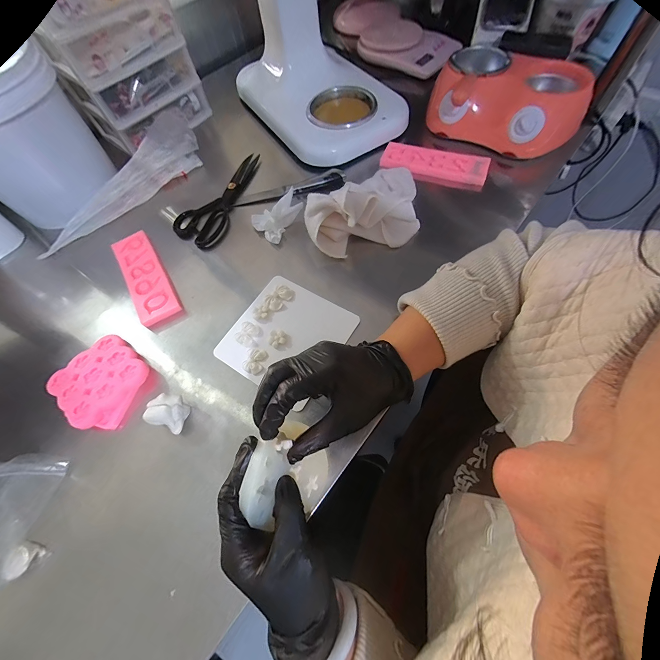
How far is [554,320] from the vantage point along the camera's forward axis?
0.268 metres

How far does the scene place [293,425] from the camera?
28.5cm

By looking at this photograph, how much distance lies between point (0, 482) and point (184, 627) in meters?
0.236

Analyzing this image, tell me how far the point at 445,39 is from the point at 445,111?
306mm

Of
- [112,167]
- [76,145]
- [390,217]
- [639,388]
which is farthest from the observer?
[112,167]

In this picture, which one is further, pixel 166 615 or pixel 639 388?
pixel 166 615

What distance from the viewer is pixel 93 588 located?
27.8 centimetres

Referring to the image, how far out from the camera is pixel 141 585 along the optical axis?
0.278 meters

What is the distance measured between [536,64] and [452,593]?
735mm

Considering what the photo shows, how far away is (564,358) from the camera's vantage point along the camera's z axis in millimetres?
260

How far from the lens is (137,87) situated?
510 millimetres

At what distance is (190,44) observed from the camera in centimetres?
68.7

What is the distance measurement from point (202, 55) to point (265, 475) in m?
0.942

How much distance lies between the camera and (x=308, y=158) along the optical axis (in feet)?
1.683

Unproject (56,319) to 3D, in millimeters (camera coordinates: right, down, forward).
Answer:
(-513, -20, 541)

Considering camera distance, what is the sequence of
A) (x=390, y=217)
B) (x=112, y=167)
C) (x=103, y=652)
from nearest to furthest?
(x=103, y=652) → (x=390, y=217) → (x=112, y=167)

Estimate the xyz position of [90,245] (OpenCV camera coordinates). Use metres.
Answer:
(-0.519, -0.184, 0.624)

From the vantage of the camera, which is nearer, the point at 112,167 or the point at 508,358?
the point at 508,358

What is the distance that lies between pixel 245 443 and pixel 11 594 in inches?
10.63

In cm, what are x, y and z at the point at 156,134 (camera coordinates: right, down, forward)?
(-31.9, -36.0, 53.1)

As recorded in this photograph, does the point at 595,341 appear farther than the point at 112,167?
No

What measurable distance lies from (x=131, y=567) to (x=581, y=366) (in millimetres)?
460

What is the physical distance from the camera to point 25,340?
1.813 feet
